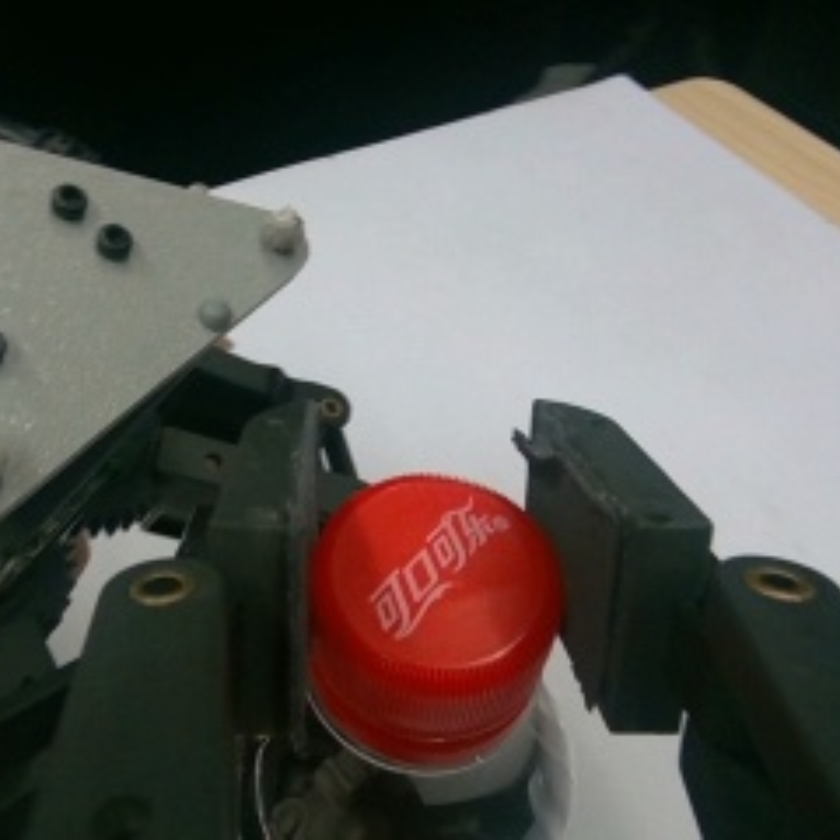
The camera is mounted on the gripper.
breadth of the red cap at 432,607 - 3 centimeters
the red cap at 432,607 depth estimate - 9 centimeters
